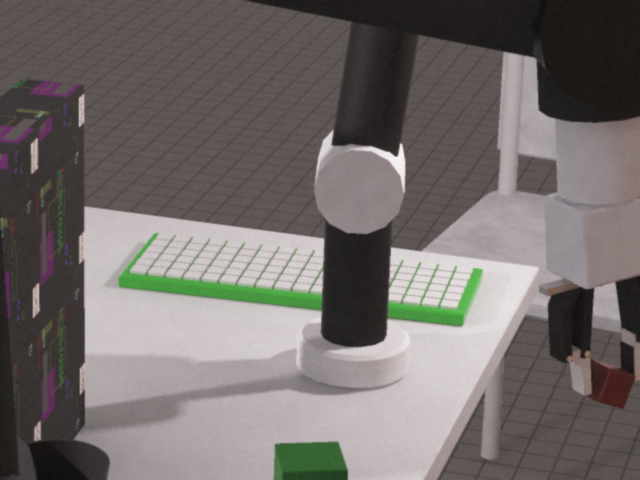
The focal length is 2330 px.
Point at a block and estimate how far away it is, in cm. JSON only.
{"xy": [611, 384], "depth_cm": 167.2}
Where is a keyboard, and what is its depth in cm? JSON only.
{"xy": [291, 277], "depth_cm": 239.2}
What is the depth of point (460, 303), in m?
2.35
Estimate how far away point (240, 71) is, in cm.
579.3
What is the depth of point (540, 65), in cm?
159.8
